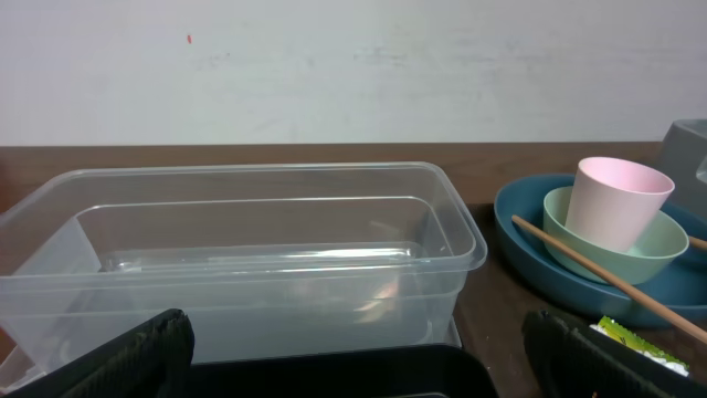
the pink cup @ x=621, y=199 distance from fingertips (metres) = 0.31
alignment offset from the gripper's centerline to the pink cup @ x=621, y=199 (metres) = 0.23 right; 0.06 down
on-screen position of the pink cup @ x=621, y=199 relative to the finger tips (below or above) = above
